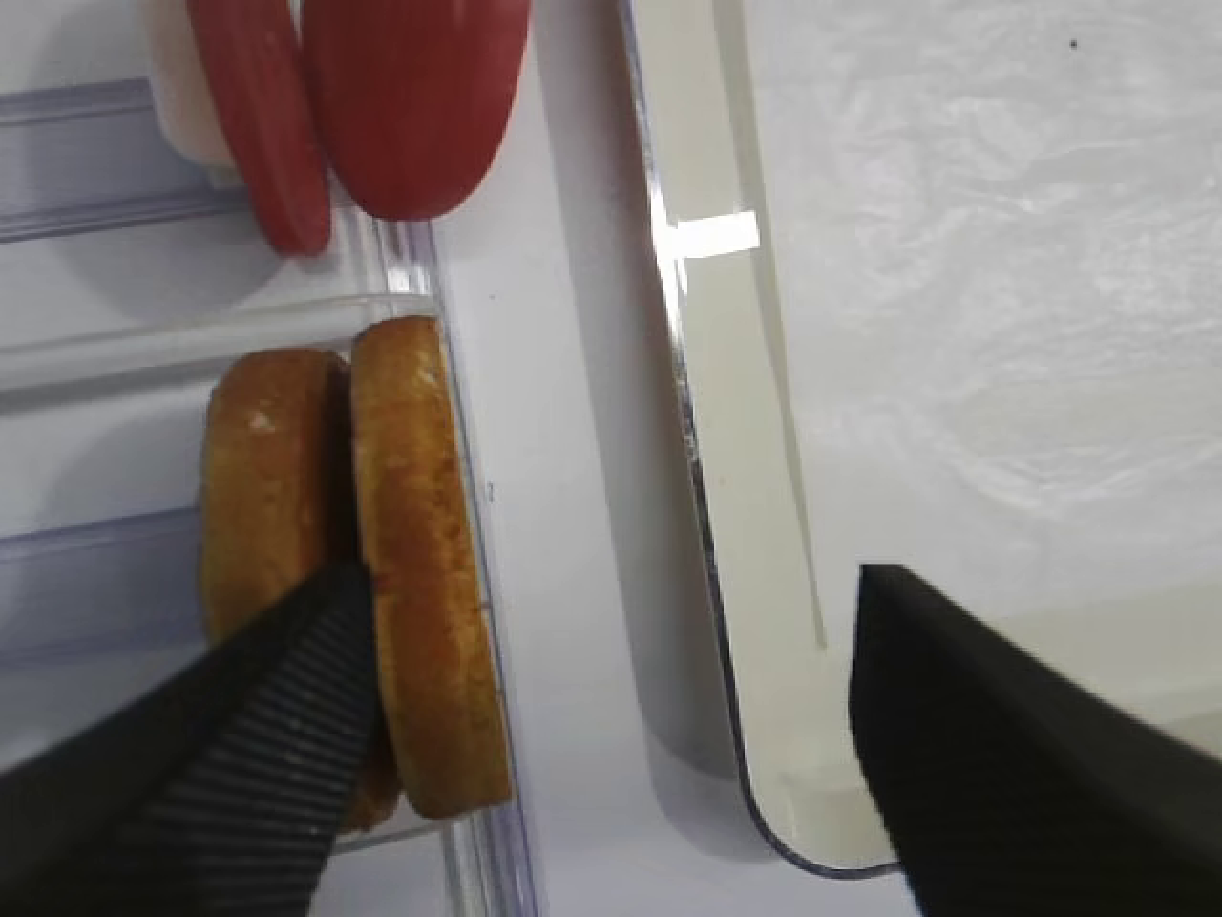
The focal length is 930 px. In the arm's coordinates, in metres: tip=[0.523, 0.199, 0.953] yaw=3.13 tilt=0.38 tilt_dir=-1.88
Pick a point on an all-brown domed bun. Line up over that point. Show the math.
All-brown domed bun: pixel (434, 654)
Where the gripper would land: (555, 514)
Error right in the image: about -0.026 m
Error up in the image: about -0.011 m
Image right, in the arm's axes = (cos(yaw), sin(yaw)) = (cos(3.13), sin(3.13)) = (-1.000, 0.012)
Image up, in the arm's axes = (-sin(yaw), cos(yaw)) = (-0.012, -1.000)
Move = error right * image right + error up * image up = -0.026 * (-1.000, 0.012) + (-0.011) * (-0.012, -1.000) = (0.026, 0.011) m
Target = tip + move = (0.523, 0.199) + (0.026, 0.011) = (0.549, 0.210) m
Distance to move = sqrt(0.026^2 + 0.011^2) = 0.028 m
Lined up before moving (within 0.02 m)? 0.028 >= 0.02, so no
